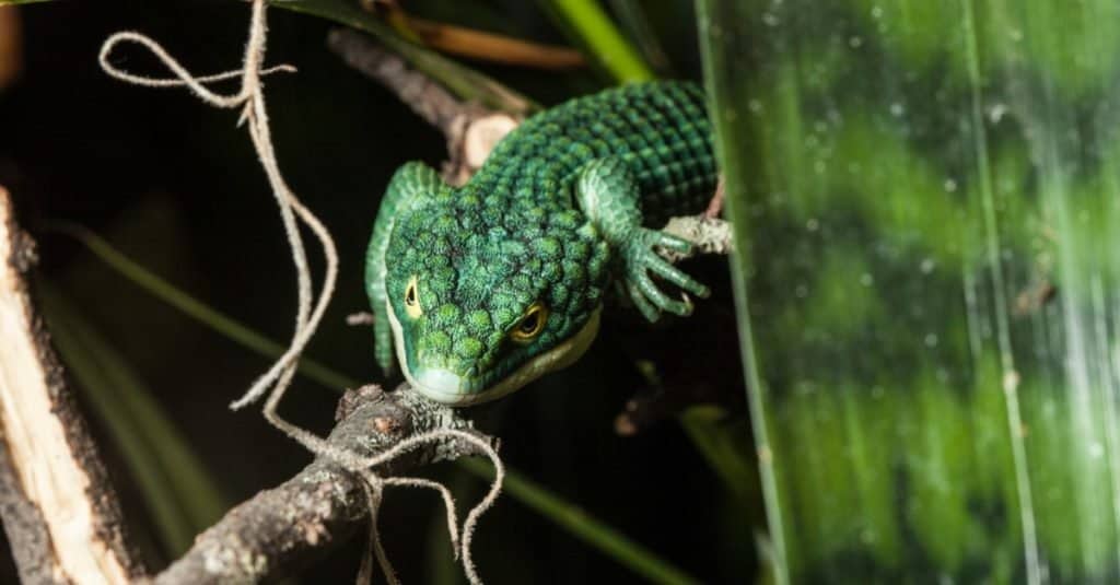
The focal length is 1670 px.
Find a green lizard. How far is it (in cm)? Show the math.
Pixel: (538, 240)
Edge pixels: (376, 354), (706, 116)
Apparent size = sqrt((706 - 376)^2 + (354 - 116)^2) = 407 px
True size: about 4.2 cm
Distance from the camera = focal length * true size / apparent size = 1670 * 4.2 / 407 = 17.2 cm
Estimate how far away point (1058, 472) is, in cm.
13.9
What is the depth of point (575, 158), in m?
0.189
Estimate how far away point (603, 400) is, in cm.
22.6
